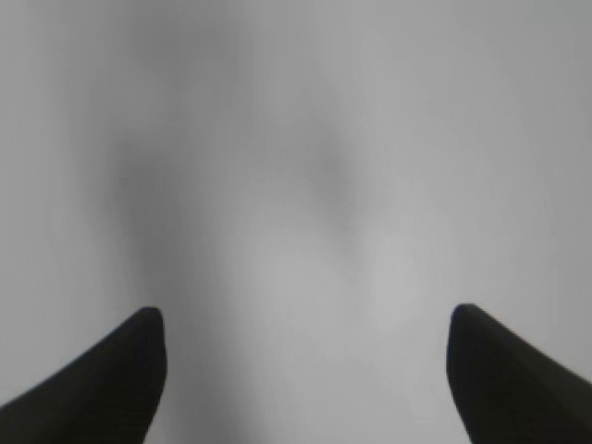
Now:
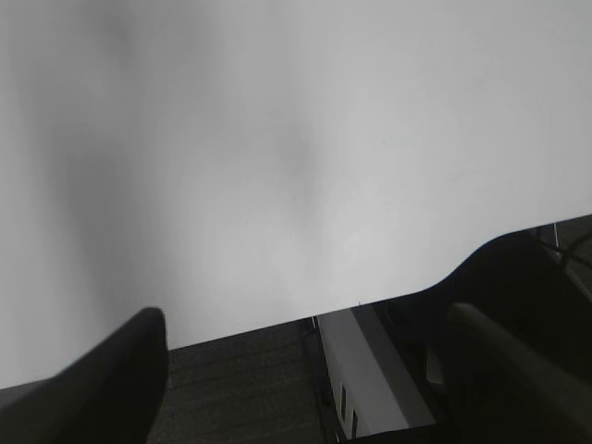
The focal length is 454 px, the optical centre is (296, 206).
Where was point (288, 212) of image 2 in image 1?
out of view
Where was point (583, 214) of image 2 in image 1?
out of view
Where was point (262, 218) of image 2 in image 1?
out of view
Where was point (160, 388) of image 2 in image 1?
on the gripper
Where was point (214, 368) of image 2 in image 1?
out of view
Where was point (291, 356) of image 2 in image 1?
out of view
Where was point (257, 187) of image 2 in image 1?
out of view
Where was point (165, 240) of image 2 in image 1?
out of view
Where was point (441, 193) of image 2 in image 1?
out of view
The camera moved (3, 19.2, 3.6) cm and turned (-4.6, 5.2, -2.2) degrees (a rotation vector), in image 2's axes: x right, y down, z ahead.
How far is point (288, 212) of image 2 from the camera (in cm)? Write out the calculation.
Same point in image 1: out of view, so can't triangulate
Depth by eye: about 29.6 cm
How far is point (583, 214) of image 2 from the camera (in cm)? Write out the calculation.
Same point in image 1: out of view, so can't triangulate
Depth by eye: about 29.9 cm
